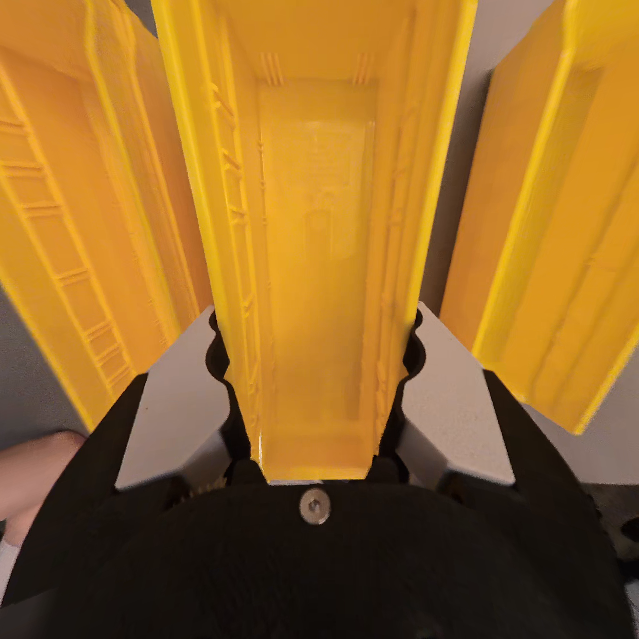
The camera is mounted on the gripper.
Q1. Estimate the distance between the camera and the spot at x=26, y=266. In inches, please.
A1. 6.7

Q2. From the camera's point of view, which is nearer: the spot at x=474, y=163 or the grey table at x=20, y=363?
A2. spot at x=474, y=163

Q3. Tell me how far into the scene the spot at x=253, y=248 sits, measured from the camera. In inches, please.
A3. 6.8

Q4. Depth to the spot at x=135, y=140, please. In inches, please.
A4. 5.4

